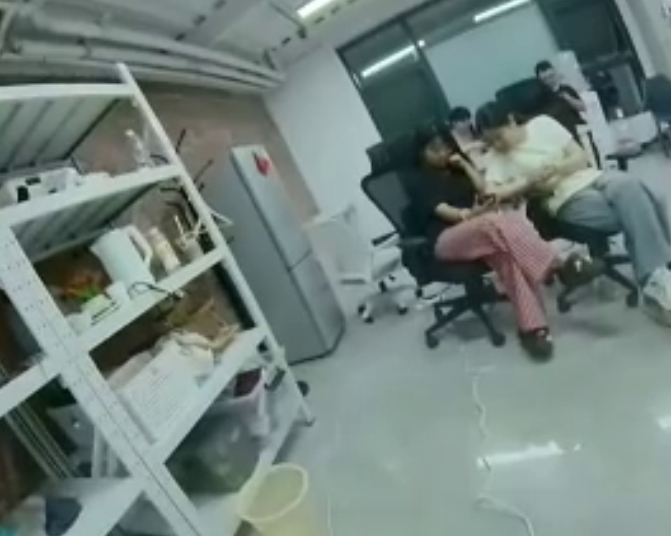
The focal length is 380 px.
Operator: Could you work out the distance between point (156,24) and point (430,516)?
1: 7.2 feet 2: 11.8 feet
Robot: 2
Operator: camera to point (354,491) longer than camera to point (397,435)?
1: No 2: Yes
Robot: 1
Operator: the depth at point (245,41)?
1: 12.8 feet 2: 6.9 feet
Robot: 1
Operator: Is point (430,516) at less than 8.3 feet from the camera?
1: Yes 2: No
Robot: 1
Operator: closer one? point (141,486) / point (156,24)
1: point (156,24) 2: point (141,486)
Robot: 2
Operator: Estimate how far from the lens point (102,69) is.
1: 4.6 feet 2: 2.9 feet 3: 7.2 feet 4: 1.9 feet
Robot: 3
